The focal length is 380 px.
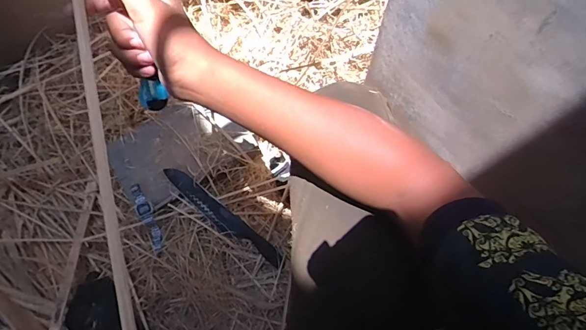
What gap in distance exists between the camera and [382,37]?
26.77 inches

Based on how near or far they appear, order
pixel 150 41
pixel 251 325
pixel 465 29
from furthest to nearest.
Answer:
1. pixel 251 325
2. pixel 465 29
3. pixel 150 41

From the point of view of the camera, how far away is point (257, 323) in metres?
0.72

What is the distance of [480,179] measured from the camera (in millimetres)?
653

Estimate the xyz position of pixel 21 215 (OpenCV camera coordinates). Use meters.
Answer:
(-0.581, 0.108, 0.823)

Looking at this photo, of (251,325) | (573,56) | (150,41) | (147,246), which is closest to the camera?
(150,41)

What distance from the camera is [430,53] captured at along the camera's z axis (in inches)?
23.59

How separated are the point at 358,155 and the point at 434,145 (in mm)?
418

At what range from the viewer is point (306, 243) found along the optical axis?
0.45 metres

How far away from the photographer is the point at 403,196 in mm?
351

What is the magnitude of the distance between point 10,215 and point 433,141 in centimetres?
89.4

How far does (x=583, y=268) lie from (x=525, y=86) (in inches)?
11.18

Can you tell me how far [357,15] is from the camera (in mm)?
941

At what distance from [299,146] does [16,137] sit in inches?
30.78

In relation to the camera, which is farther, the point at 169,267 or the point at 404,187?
the point at 169,267

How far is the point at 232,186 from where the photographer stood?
0.83m

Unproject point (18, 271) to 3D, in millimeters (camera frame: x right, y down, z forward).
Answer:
(-561, 219, 787)

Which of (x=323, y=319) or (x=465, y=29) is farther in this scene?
(x=465, y=29)

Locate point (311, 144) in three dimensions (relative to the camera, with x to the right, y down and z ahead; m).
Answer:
(0.018, -0.019, 0.357)

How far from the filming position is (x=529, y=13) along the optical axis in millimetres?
432

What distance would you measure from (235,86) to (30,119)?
2.476 ft

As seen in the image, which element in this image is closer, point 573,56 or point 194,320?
point 573,56

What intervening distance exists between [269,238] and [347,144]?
49.8 centimetres
